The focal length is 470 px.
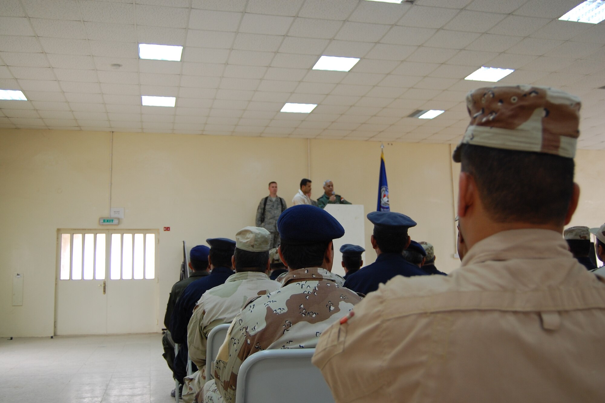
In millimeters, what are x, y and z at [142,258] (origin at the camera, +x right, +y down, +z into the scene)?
(-2877, 1028, 8500)

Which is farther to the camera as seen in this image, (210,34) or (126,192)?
(126,192)

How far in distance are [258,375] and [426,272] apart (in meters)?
2.63

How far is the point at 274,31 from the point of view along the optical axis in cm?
486

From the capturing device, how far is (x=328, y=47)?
5250 mm

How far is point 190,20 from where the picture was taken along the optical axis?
459 cm

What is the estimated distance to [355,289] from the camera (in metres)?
2.95

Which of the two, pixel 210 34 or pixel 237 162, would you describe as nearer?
pixel 210 34

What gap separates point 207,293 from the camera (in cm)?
267

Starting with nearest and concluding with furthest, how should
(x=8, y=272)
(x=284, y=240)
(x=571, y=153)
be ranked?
(x=571, y=153) → (x=284, y=240) → (x=8, y=272)

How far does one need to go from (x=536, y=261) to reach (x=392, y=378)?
277mm

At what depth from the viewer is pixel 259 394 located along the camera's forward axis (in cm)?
143

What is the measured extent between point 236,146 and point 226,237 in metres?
1.72

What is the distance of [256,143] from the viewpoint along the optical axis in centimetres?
898

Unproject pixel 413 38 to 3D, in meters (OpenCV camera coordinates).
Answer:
(1.20, -1.75, 5.09)

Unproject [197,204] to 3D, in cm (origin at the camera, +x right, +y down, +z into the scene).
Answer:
(-192, 6, 866)

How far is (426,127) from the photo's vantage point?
8.59m

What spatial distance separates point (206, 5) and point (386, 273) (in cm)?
298

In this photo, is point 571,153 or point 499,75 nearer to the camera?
point 571,153

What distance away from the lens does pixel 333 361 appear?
0.73 m

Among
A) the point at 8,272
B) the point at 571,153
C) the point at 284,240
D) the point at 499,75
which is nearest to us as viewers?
the point at 571,153

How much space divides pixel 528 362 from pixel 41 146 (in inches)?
354

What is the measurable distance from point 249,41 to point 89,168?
4670 mm
